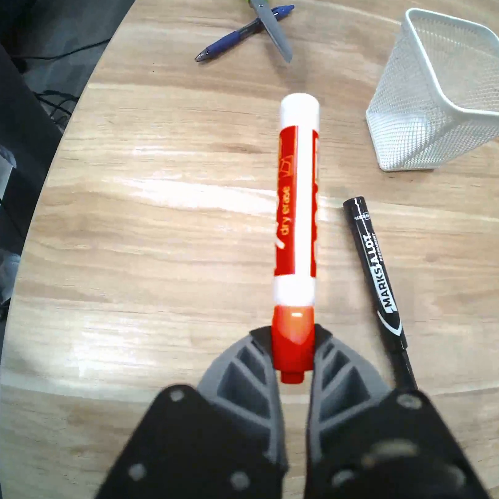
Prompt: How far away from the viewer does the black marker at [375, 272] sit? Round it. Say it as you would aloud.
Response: twenty-four centimetres

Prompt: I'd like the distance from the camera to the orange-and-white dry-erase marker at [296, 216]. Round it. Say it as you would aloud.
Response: eleven centimetres

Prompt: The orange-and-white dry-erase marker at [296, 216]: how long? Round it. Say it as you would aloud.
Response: twelve centimetres

